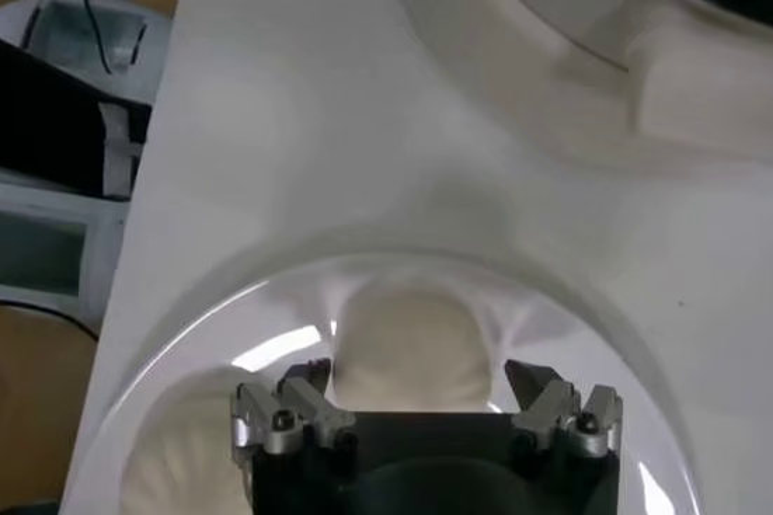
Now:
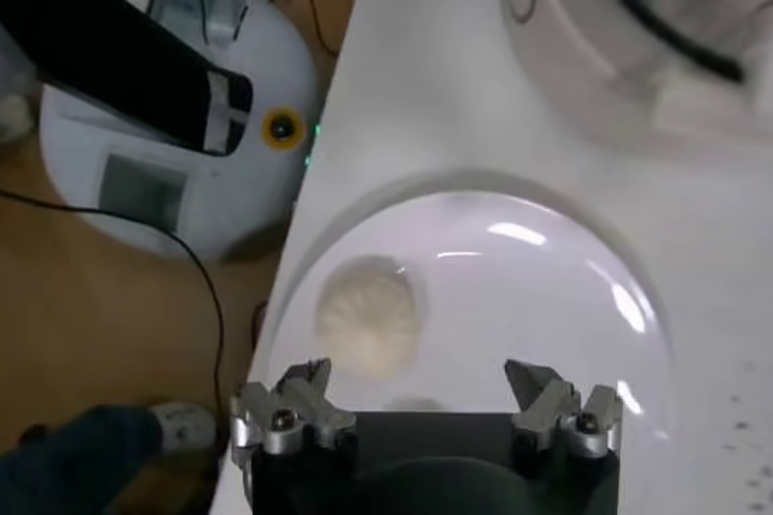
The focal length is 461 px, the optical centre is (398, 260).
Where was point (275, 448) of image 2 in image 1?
on the gripper
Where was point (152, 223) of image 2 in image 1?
[49, 287]
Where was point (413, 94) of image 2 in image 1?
[276, 112]
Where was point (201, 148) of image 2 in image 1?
[100, 193]
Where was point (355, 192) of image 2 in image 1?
[199, 266]
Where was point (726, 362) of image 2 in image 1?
out of view
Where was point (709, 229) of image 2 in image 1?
[724, 272]
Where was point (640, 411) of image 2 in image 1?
out of view
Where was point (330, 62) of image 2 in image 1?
hidden
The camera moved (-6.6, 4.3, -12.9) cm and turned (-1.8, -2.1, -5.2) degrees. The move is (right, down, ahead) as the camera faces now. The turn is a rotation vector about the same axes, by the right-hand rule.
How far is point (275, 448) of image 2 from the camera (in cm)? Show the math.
Same point in image 1: it moves with the camera, so can't triangulate
Estimated depth ≈ 14.3 cm
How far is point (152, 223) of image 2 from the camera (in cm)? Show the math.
Same point in image 1: (49, 287)
Lens distortion: small
With the camera's turn undone = (49, 287) rotated by (1.8, 2.1, 5.2) degrees = (75, 242)
Shift in x = 75 - 152 = -77 px
Pixels from centre = 75 - 398 = -323 px
Depth = (focal length * move right - pixels from centre * move ahead) / shift = (461 * (-6.6) - (-323) * (-12.9)) / (-77) = (-3042.6 - 4166.7) / (-77) = -7209.3 / (-77) = 93.6 cm
